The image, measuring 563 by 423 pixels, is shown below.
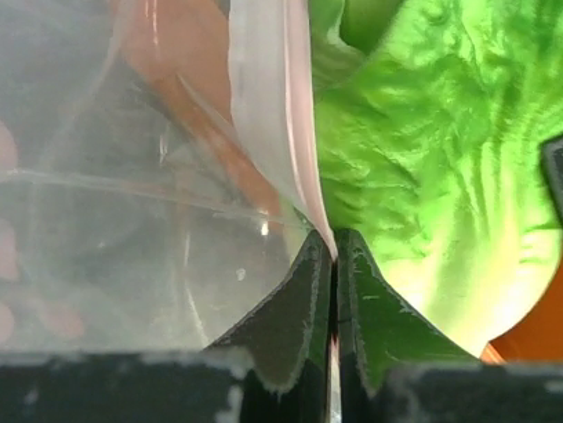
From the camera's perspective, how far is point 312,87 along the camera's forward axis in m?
0.14

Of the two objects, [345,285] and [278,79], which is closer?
[345,285]

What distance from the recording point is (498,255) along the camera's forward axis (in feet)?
0.56

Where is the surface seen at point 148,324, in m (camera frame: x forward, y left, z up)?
(0.386, 0.081, -0.069)

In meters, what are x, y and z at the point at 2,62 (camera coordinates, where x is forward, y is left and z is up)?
(0.351, 0.158, 0.085)

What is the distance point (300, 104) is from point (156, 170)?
0.863 ft

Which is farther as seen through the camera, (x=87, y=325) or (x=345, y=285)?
(x=87, y=325)

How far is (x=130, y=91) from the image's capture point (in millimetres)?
373

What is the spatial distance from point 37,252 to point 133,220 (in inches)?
2.19

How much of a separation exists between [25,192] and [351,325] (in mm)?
311

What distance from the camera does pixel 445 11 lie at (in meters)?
0.12

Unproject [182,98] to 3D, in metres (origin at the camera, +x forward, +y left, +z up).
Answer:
(0.376, 0.061, 0.071)

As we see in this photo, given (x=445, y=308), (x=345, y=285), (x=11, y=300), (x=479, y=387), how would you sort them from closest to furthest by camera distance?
(x=479, y=387) < (x=345, y=285) < (x=445, y=308) < (x=11, y=300)

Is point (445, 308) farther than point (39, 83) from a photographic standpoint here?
No

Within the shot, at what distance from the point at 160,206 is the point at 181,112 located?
0.06 m

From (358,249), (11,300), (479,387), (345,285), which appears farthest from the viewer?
(11,300)

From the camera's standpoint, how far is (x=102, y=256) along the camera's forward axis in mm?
375

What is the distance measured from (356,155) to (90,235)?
0.27 meters

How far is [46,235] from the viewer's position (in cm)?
36.2

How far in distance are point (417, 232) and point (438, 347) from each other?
0.257ft

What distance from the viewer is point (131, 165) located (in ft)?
1.24

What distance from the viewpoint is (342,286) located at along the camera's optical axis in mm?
109

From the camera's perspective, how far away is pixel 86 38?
365 mm
